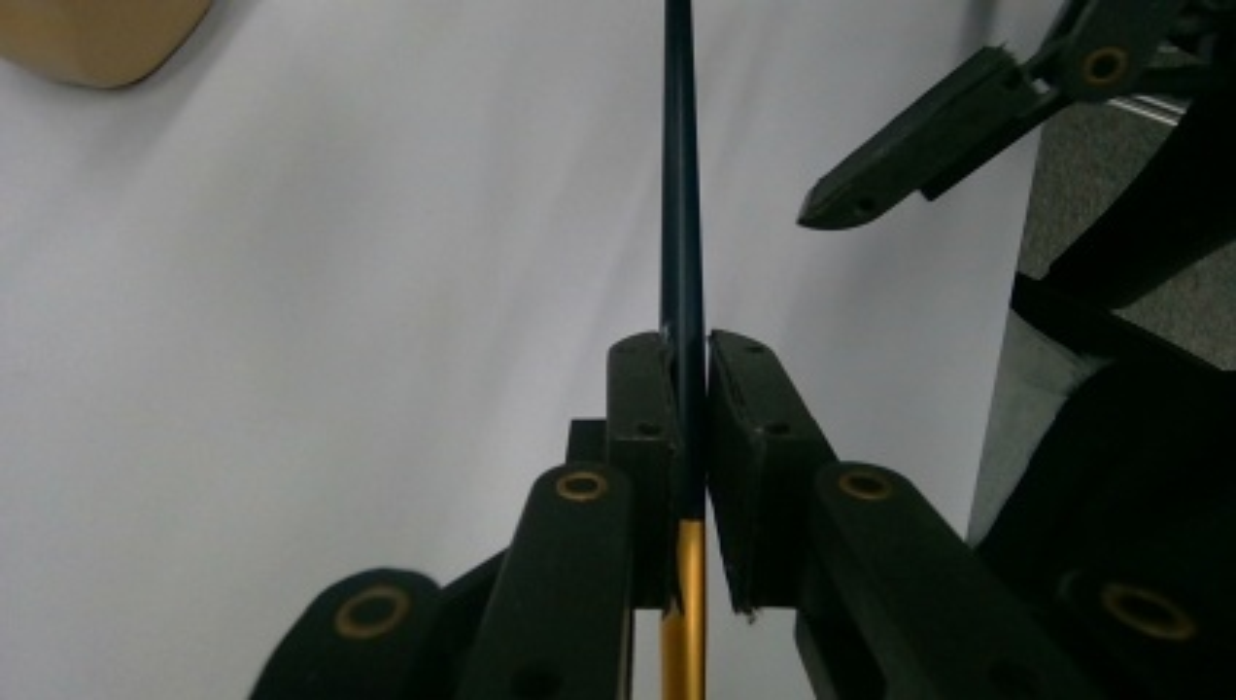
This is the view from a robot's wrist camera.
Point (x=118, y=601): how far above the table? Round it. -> 0 cm
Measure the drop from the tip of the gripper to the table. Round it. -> 8 cm
